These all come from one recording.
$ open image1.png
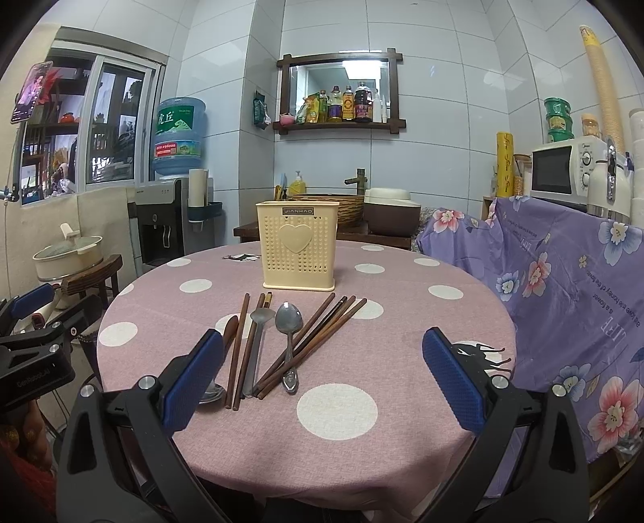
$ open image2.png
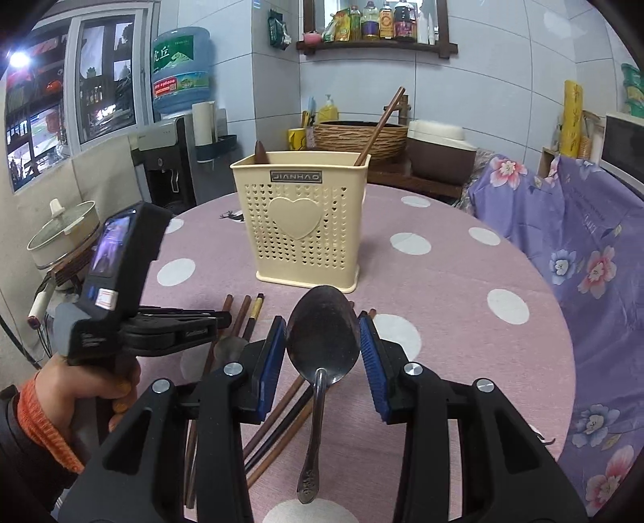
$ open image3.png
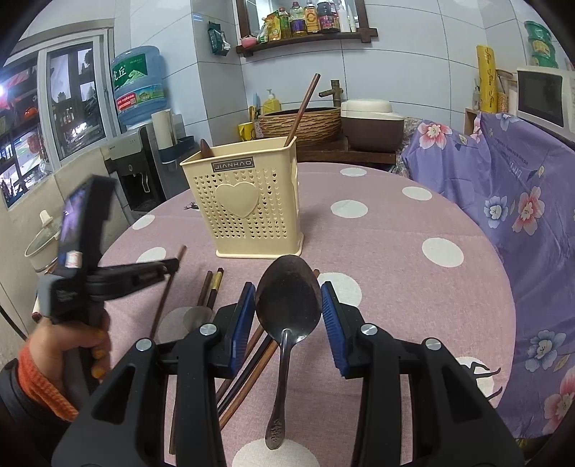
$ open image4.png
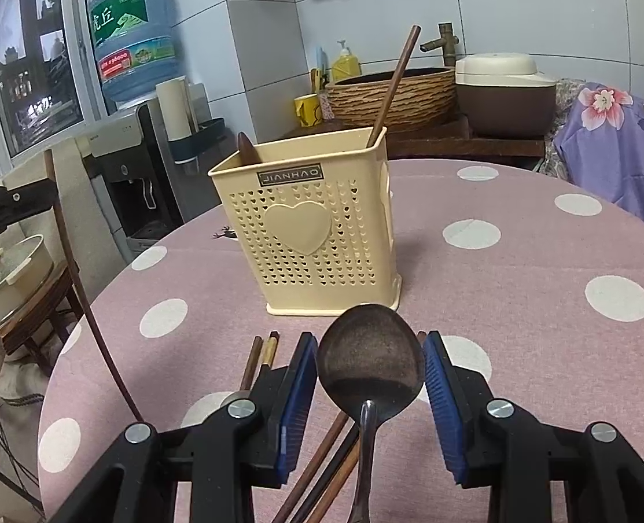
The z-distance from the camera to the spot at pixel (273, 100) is one thousand seventy-three millimetres.
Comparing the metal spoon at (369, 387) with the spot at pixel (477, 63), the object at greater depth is the spot at pixel (477, 63).
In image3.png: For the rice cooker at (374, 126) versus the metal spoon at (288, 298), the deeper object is the rice cooker.
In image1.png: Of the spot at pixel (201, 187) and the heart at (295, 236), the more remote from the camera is the spot at pixel (201, 187).
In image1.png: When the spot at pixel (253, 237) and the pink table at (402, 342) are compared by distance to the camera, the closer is the pink table at (402, 342).
